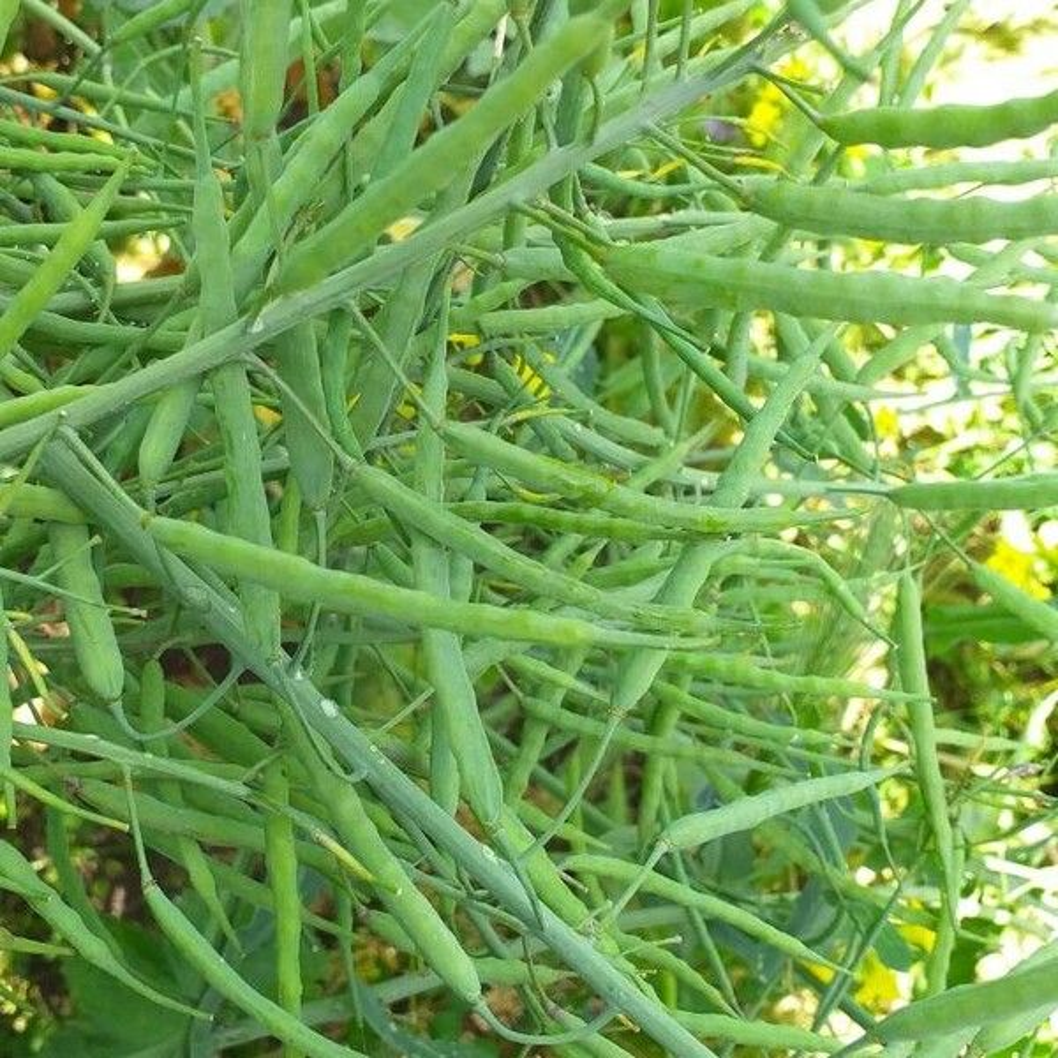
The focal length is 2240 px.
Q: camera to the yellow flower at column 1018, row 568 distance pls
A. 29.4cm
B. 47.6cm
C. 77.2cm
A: B
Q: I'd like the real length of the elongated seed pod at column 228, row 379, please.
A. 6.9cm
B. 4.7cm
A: A
